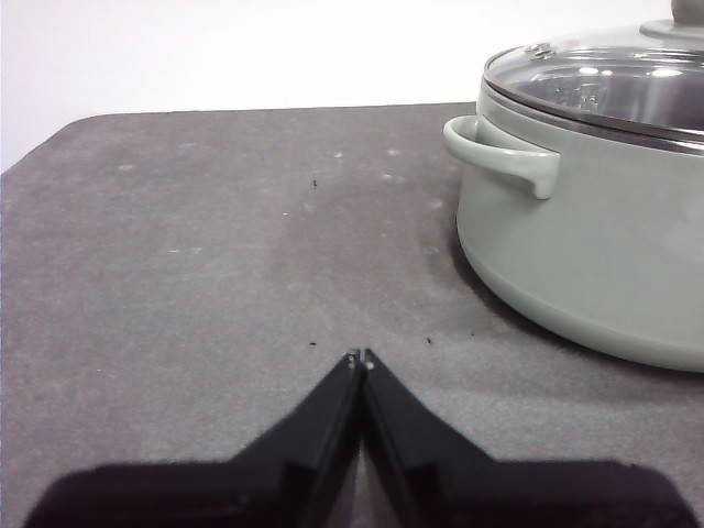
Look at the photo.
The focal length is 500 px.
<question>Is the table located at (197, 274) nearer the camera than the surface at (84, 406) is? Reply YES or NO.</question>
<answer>NO.</answer>
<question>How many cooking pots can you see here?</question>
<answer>There is one cooking pot.</answer>
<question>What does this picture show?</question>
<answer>A pale grey-green pot with a glass lid sits on a dull grey surface, with the dark fingers of a gripper in the foreground.</answer>
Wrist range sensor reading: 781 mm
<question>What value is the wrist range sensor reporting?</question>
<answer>The wrist range sensor is reporting 781 mm.</answer>
